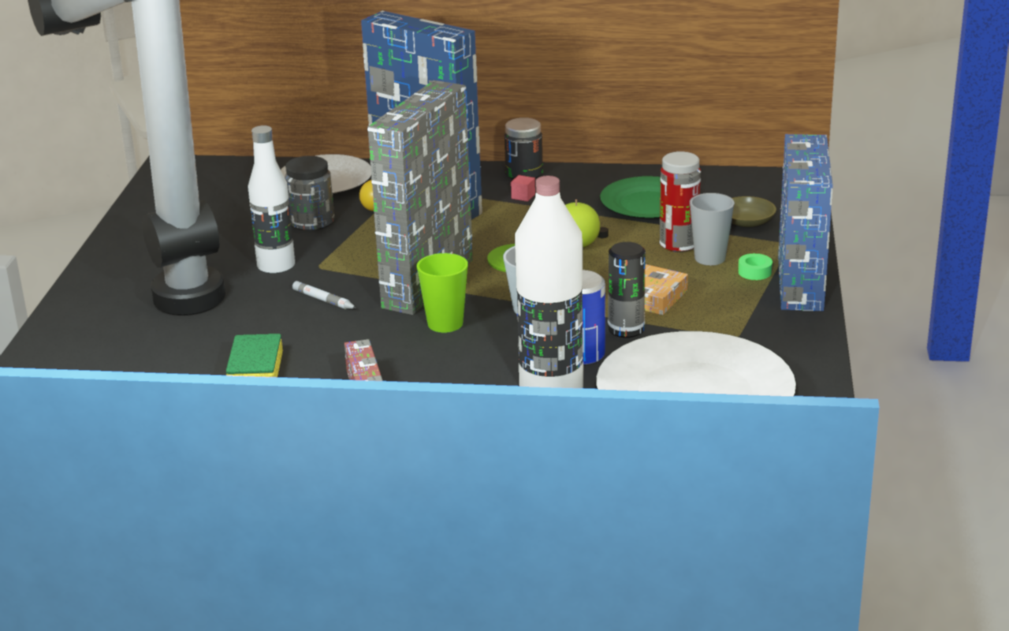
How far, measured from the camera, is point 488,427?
214.0 centimetres

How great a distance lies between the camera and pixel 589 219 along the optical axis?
8.686ft

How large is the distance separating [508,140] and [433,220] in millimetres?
433

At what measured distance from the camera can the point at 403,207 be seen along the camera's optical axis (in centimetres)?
242.3

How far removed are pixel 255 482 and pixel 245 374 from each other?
0.577ft

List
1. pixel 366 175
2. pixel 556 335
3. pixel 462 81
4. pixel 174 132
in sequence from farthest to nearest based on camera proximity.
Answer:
pixel 366 175 → pixel 462 81 → pixel 174 132 → pixel 556 335

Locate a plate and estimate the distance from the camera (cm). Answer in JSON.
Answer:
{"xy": [634, 196], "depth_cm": 284.0}

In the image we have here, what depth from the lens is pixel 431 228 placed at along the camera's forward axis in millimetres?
2506

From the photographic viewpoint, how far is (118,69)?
14.802 feet

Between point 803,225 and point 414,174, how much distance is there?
0.569 meters

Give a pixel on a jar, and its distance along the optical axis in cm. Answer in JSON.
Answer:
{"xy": [523, 148], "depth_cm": 288.4}

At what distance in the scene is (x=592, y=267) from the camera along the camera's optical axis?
2625 millimetres

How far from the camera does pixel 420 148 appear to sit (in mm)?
2425

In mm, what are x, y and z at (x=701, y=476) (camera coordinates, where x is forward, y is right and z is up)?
(2138, 253, -206)

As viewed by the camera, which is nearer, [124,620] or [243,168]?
[124,620]

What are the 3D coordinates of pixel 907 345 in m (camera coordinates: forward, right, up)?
(4.079, 0.985, -0.072)

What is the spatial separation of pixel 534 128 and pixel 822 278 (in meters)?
0.651

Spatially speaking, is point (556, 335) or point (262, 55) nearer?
point (556, 335)

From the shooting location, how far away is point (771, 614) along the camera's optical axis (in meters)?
2.233
